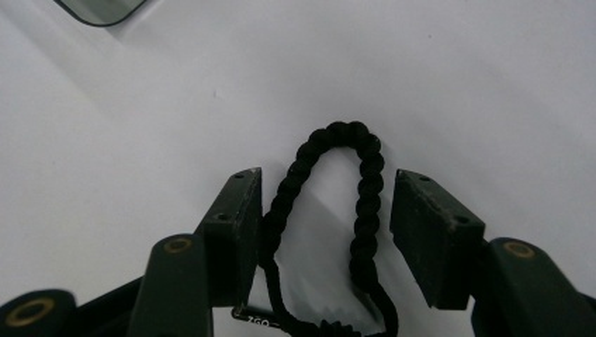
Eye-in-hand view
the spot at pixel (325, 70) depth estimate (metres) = 0.126
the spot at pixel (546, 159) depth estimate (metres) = 0.119
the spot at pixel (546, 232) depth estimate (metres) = 0.114
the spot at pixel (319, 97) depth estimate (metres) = 0.124
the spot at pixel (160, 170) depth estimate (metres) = 0.119
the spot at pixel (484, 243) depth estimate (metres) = 0.066
